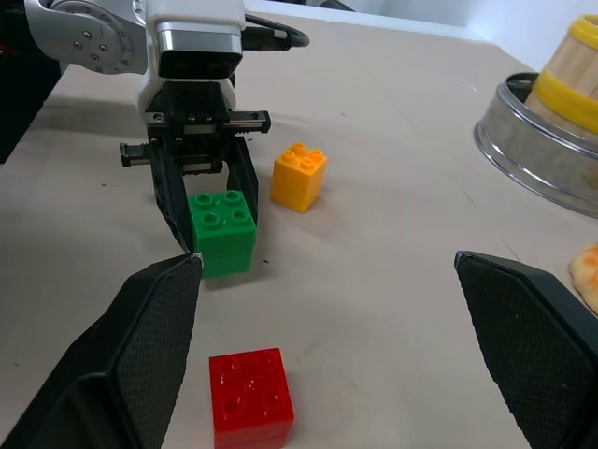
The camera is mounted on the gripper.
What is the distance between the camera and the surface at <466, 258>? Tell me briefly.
Close to 9.7 centimeters.

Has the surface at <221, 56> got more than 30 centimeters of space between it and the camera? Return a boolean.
false

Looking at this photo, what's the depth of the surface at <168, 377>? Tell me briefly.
7.5 centimeters from the camera.

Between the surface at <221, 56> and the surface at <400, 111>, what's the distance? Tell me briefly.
Around 32.2 centimeters.

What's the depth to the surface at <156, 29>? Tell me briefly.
Roughly 16.8 centimeters.

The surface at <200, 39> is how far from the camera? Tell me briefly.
17.3 centimeters from the camera.

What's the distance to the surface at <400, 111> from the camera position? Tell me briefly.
Estimated at 45.4 centimeters.

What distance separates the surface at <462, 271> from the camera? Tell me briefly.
10.0 centimeters.

